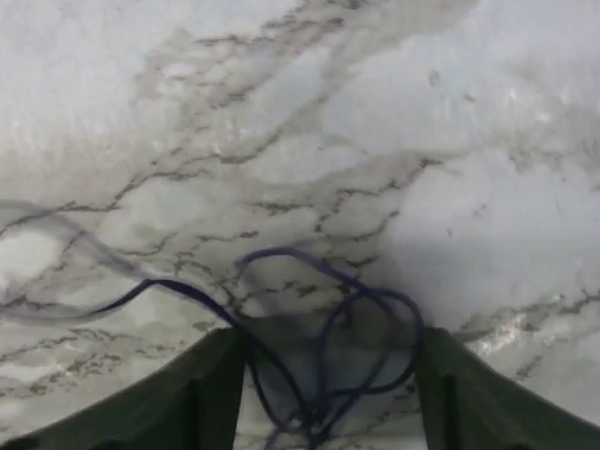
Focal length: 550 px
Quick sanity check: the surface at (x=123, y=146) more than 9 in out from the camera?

no

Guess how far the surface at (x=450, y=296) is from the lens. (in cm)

14.6 cm

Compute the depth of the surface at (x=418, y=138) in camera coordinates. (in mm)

141 mm

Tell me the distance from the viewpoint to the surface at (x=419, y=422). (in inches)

6.0 in

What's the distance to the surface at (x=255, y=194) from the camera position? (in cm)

14.8 cm

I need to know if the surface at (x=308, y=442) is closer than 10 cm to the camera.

no

